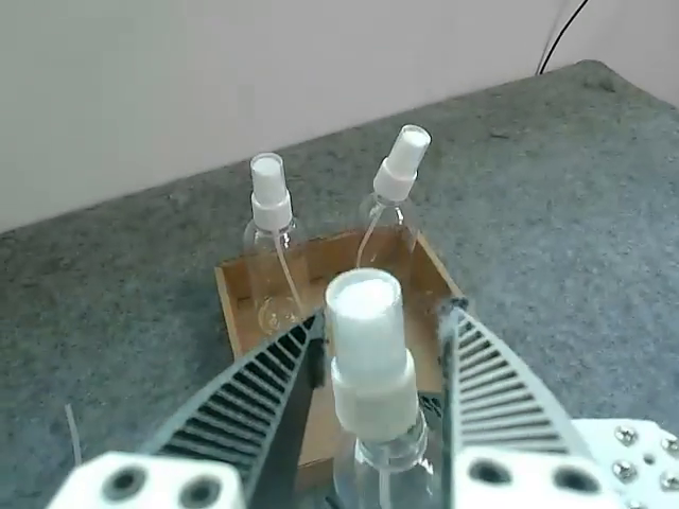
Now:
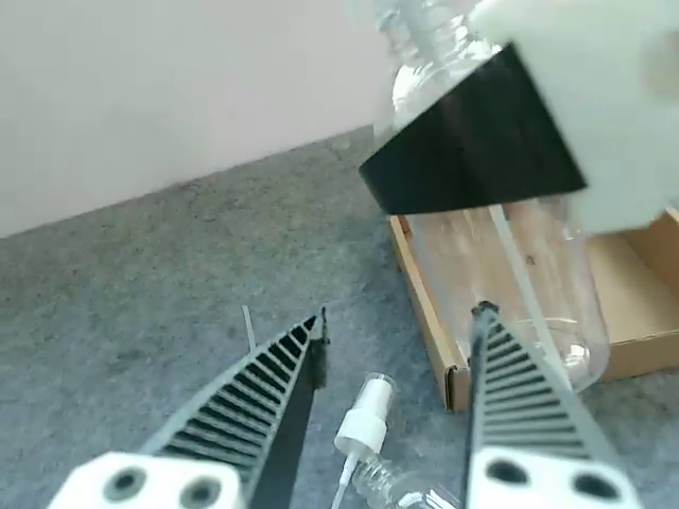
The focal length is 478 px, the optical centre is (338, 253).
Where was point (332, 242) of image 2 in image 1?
[168, 312]
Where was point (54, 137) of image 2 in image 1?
out of view
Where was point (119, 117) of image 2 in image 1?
out of view
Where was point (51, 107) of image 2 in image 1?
out of view
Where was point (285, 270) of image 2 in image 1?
[116, 348]
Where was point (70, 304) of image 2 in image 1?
out of view
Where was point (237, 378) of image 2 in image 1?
on the gripper
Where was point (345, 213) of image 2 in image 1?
[182, 278]
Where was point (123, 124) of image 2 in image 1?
out of view
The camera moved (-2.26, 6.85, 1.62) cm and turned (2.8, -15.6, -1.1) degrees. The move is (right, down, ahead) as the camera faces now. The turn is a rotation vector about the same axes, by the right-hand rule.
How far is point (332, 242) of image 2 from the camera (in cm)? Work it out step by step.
In image 1: (168, 312)
Lens distortion: small
With the camera's turn undone = (168, 312) rotated by (-2.8, 15.6, 1.1) degrees = (303, 330)
Shift in y = 330 - 242 = 88 px
Pixels from centre = 330 - 253 = 77 px
Depth = (focal length × move down - pixels from centre × move ahead) / shift = (478 × 6.85 - 77 × 1.62) / 88 = (3274.3 - 124.74) / 88 = 3149.56 / 88 = 35.8 cm
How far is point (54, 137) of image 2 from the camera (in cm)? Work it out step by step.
In image 1: out of view, so can't triangulate
Depth ≈ 41.2 cm
